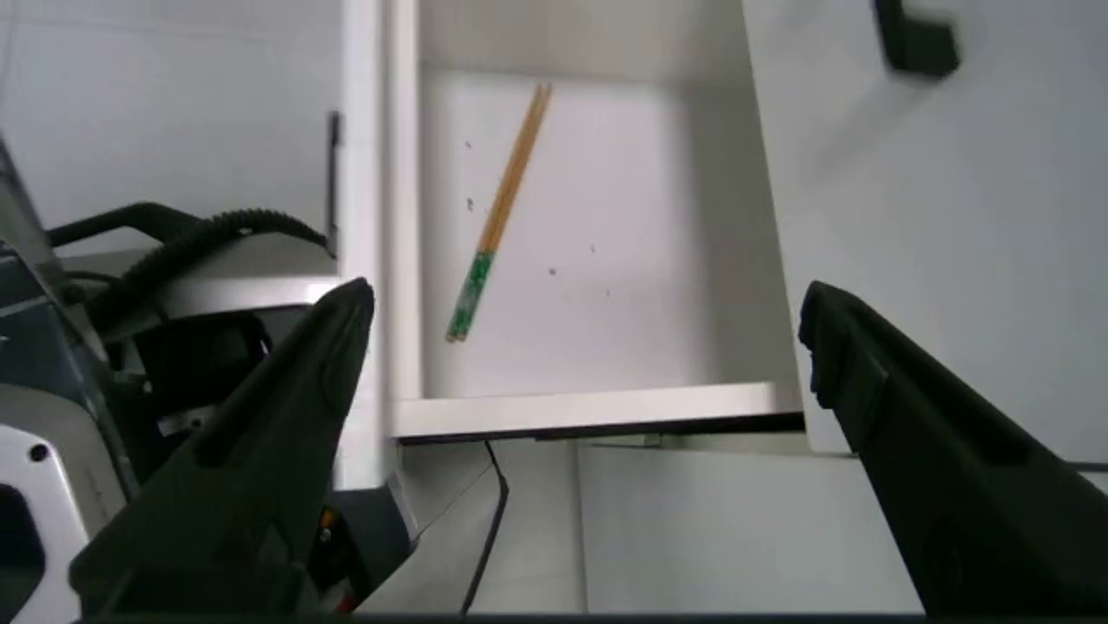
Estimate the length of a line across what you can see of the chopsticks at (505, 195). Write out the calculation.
Actual size ≈ 22.7 cm
Edge pixels: (454, 341), (545, 83)
Size in the image = sqrt((545 - 454)^2 + (341 - 83)^2) = 274 px
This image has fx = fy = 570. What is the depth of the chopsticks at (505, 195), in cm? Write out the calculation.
Distance from the camera = focal length * actual size / size in the image = 570 * 22.7 / 274 = 47.2 cm
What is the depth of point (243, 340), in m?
0.56
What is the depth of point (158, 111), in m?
0.80
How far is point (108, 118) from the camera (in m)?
0.79
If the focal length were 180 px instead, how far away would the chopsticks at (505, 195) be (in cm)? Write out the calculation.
Distance from the camera = focal length * actual size / size in the image = 180 * 22.7 / 274 = 14.9 cm
